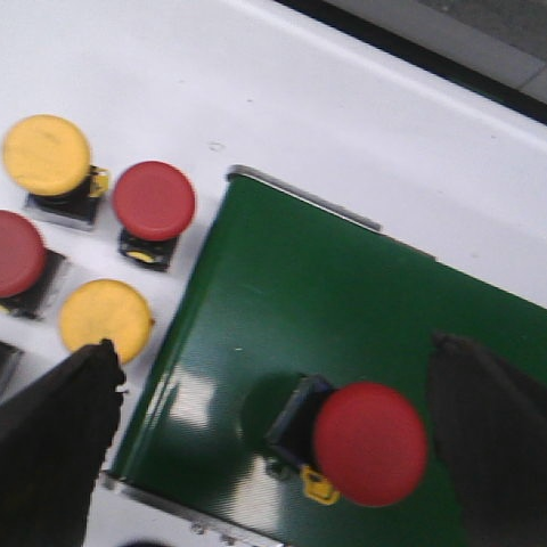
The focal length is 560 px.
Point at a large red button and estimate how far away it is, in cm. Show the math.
Location: (369, 435)
Endpoints: (332, 482), (410, 404)
Span in pixels = sqrt((410 - 332)^2 + (482 - 404)^2) = 110 px
Actual span ≈ 3.5 cm
Distance from the camera = focal length * actual span / span in pixels = 560 * 3.5 / 110 = 17.8 cm
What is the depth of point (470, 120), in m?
0.396
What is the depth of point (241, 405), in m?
0.249
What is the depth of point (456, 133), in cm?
39.1
